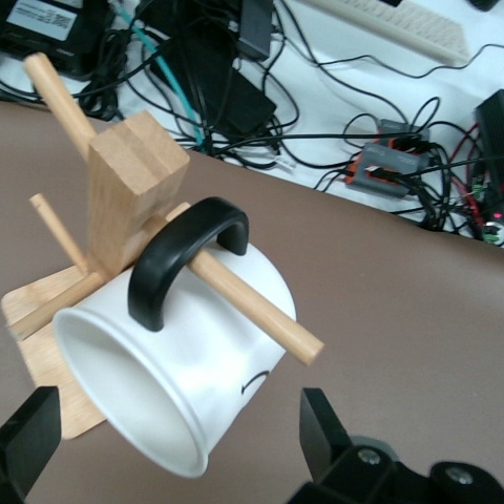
[request] How much do I need to move up or down, in my own frame, to center the gripper on the black handle at pixel <213, 217>?
[reply] up by 7.7 cm
[request] How far across, left or right, is the black handle at pixel <213, 217> from the jaws?
[reply] right by 1.3 cm
[request] Which way is the white cup at pixel <171, 387> from the hand, and how far along each of the hand's axes?
[reply] left by 0.2 cm; up by 1.5 cm; back by 1.4 cm
[request] How far away from the viewer does the black handle at pixel <213, 217> sit?
[reply] ~15.5 cm
